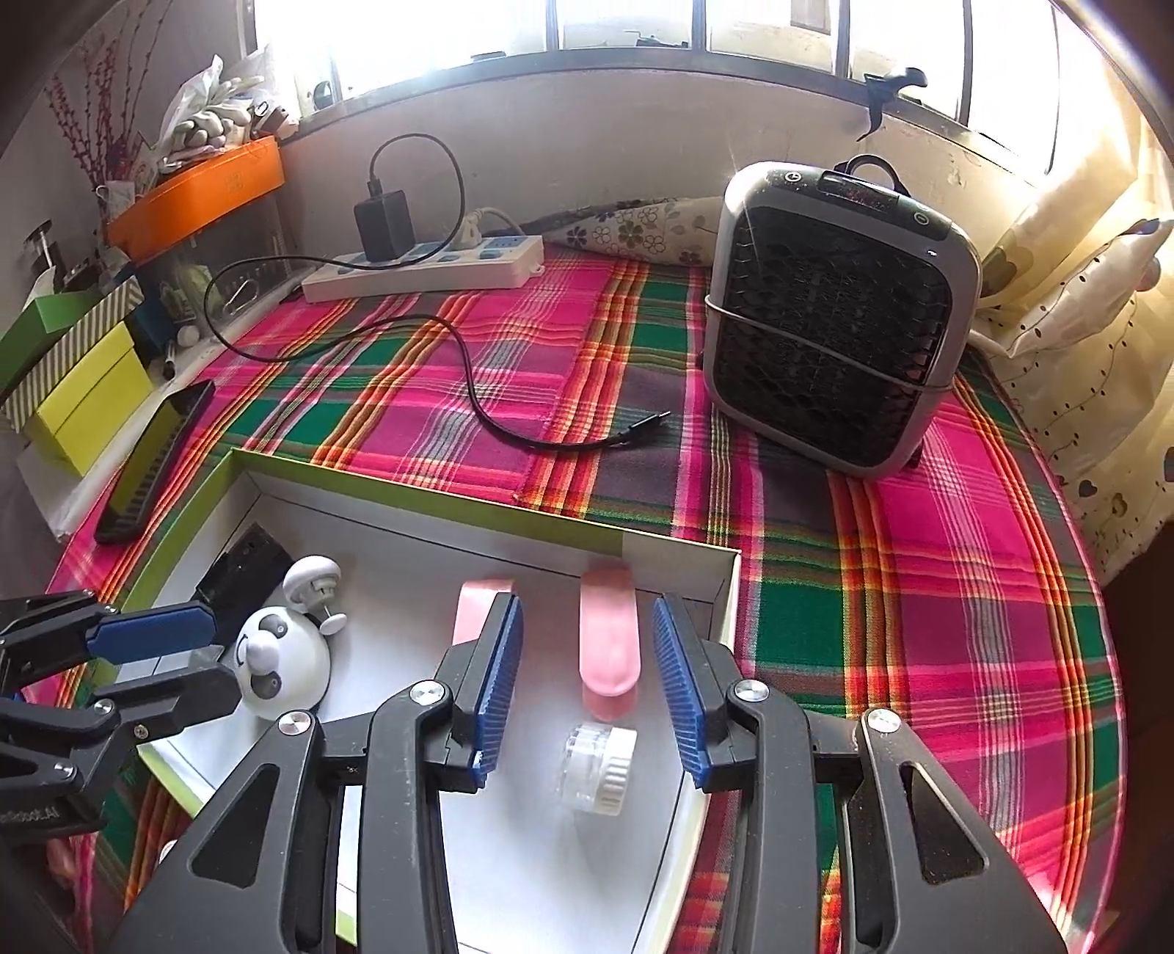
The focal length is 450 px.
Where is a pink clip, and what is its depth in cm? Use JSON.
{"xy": [609, 627], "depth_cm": 13.1}
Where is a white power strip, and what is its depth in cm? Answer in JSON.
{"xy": [511, 260], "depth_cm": 33.3}
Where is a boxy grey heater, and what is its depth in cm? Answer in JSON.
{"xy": [841, 299], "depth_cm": 14.4}
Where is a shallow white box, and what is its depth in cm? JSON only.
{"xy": [540, 875], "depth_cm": 10.0}
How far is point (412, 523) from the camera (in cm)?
17.4
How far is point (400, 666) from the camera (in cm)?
14.7
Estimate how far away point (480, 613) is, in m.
0.14
